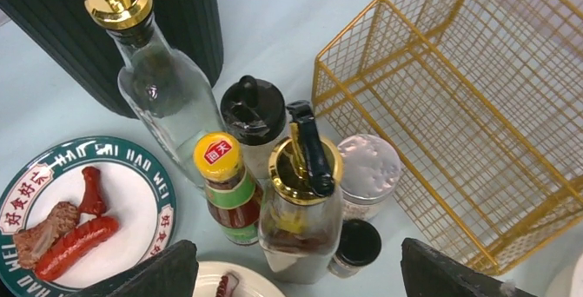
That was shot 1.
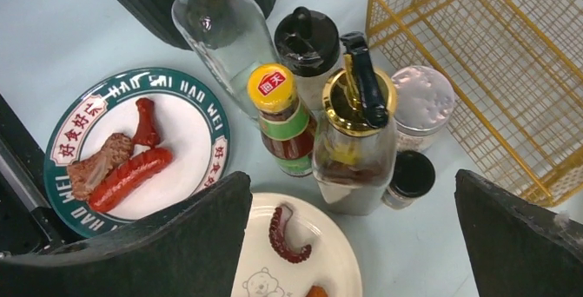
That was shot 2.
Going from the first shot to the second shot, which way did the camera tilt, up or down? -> down
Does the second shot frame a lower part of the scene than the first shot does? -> yes
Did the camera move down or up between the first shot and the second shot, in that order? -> down
